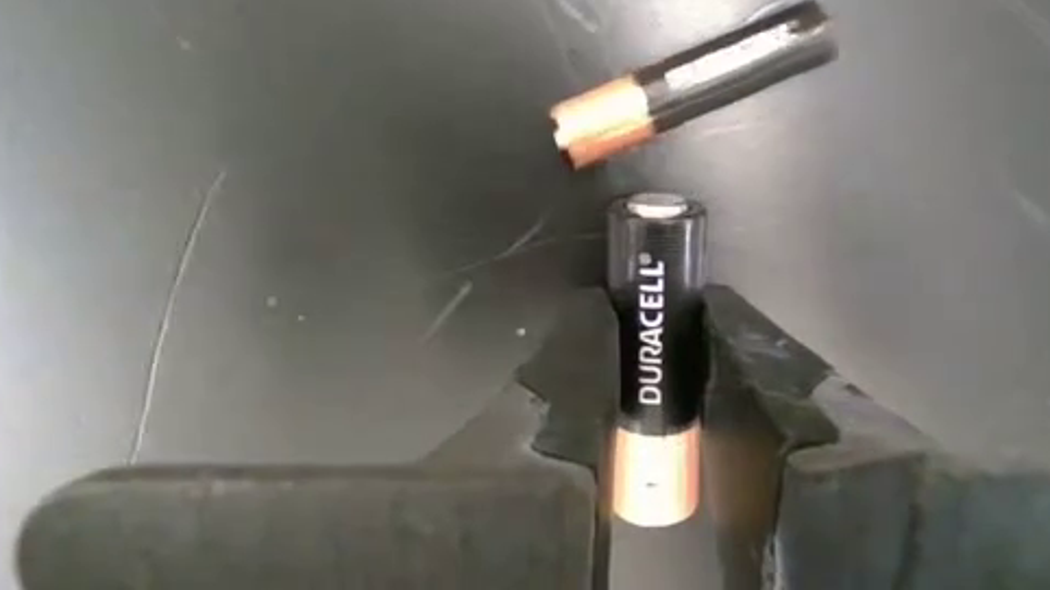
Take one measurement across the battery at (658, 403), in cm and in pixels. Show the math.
True size ≈ 4.7 cm
Edge pixels: (655, 194), (661, 525)
Size in pixels = sqrt((661 - 655)^2 + (525 - 194)^2) = 331 px
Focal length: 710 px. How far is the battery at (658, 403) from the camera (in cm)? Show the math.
Distance = focal length * true size / size in pixels = 710 * 4.7 / 331 = 10.1 cm
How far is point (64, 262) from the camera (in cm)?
11.9
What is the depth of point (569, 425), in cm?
6.6
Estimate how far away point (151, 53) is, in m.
0.113
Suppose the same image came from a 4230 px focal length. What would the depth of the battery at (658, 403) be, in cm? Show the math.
Distance = focal length * true size / size in pixels = 4230 * 4.7 / 331 = 60.1 cm
